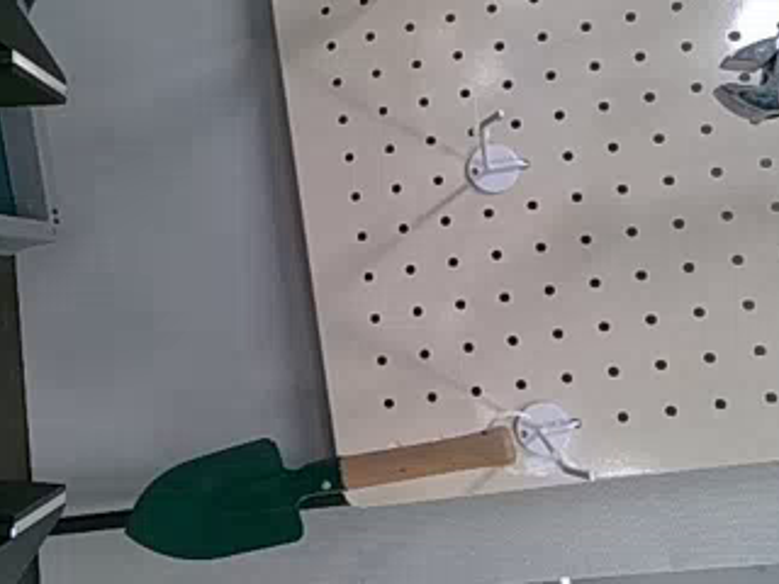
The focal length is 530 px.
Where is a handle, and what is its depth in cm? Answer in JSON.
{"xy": [485, 448], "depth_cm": 25.9}
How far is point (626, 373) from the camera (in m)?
0.331
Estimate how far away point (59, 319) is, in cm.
43.6
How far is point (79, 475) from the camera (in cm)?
41.9
